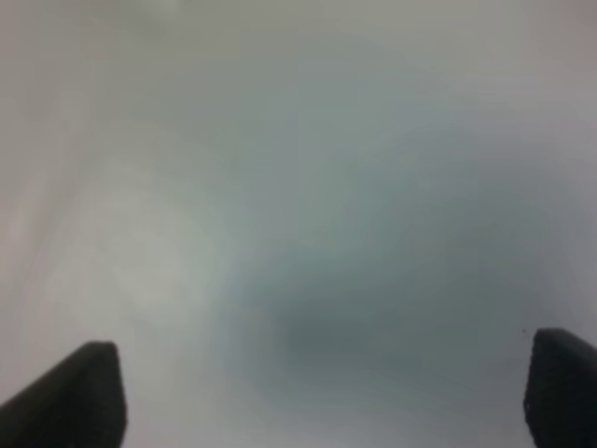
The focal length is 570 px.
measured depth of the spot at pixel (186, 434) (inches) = 10
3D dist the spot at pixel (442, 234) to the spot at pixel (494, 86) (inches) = 3
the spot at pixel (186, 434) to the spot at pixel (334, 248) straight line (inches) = 4
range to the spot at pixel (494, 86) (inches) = 10
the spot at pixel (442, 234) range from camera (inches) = 10
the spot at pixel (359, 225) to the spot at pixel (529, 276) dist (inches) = 3
